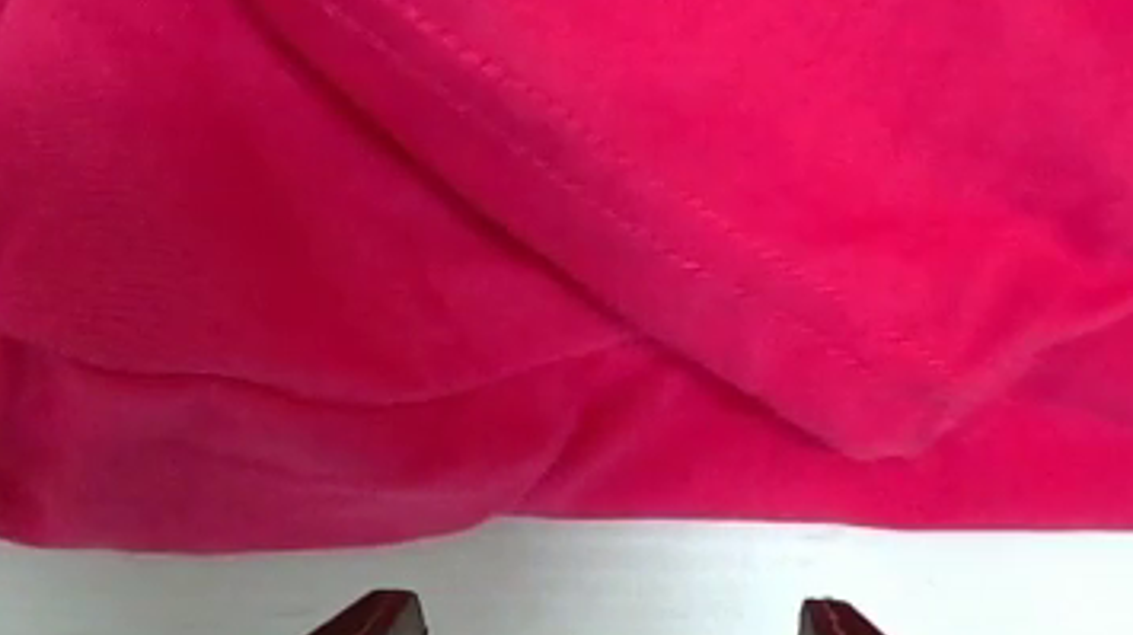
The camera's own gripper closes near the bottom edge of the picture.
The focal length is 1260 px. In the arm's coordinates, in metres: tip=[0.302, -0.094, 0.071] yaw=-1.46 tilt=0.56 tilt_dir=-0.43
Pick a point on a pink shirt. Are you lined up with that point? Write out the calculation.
Pink shirt: at (221, 129)
Going straight down, the gripper lands at: (523, 484)
Offset right in the image: about -0.036 m
Offset up in the image: about 0.053 m
Image right, in the arm's axes = (cos(yaw), sin(yaw)) = (cos(-1.46), sin(-1.46)) = (0.111, -0.994)
Image up, in the arm's axes = (-sin(yaw), cos(yaw)) = (0.994, 0.111)
Move = offset right * image right + offset up * image up = -0.036 * (0.111, -0.994) + 0.053 * (0.994, 0.111) = (0.049, 0.042) m
Target = tip + move = (0.302, -0.094) + (0.049, 0.042) = (0.351, -0.052) m
Length of the move = sqrt(0.049^2 + 0.042^2) = 0.065 m
Lined up (within 0.02 m)? 0.065 >= 0.02, so no
